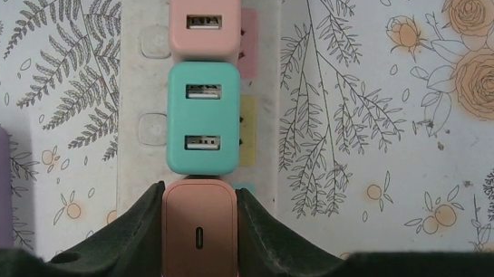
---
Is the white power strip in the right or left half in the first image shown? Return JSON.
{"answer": "left"}
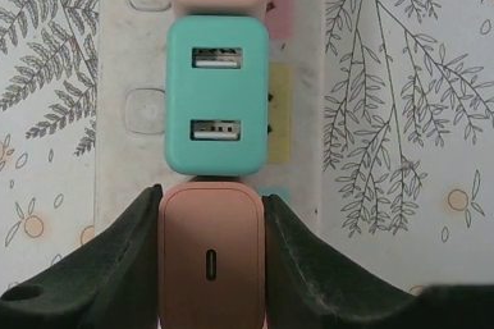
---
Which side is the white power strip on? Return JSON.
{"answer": "left"}
